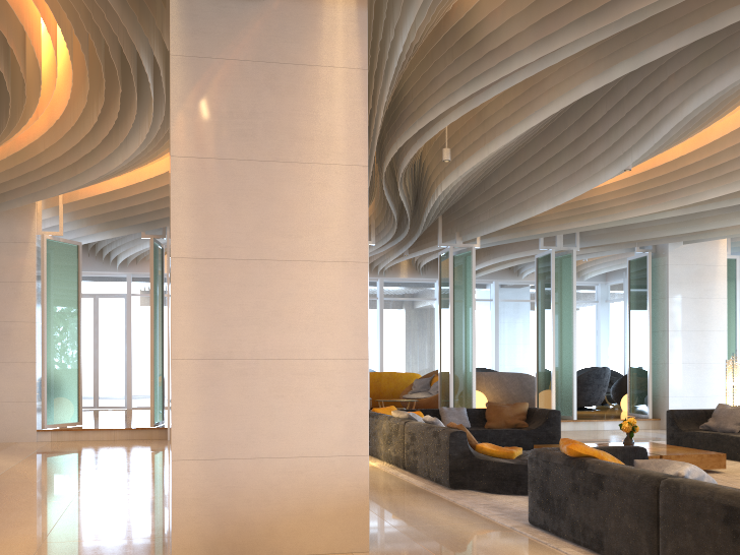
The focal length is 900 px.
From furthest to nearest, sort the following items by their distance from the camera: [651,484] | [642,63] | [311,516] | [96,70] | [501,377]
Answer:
[501,377] > [96,70] > [642,63] > [311,516] > [651,484]

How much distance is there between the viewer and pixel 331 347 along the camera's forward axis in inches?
227

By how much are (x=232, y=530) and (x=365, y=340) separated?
1.47 meters

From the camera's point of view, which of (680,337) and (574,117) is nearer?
(574,117)

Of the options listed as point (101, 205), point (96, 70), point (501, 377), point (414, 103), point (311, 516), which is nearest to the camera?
point (311, 516)

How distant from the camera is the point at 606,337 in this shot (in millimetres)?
24789

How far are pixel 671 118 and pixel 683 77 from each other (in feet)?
2.92

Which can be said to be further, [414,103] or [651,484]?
[414,103]

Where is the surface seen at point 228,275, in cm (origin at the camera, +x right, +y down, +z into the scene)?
(-89, -1, 567)

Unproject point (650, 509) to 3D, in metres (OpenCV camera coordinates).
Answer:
(1.56, 1.29, 4.90)

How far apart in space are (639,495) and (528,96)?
15.2 ft

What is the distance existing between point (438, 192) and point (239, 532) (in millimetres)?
7490

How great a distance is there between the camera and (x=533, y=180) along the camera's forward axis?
12714 mm

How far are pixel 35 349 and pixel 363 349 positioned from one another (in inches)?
410

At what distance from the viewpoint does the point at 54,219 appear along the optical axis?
16.3 meters

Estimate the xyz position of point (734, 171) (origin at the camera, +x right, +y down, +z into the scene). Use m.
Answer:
(4.70, -1.36, 11.79)

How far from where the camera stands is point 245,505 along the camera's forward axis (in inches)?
218

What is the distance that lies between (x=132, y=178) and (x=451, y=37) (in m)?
7.29

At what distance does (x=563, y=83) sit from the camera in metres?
8.08

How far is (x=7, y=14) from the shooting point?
753 cm

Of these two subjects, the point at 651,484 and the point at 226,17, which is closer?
the point at 651,484

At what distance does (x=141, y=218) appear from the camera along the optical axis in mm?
15017

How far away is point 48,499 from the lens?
26.5 ft
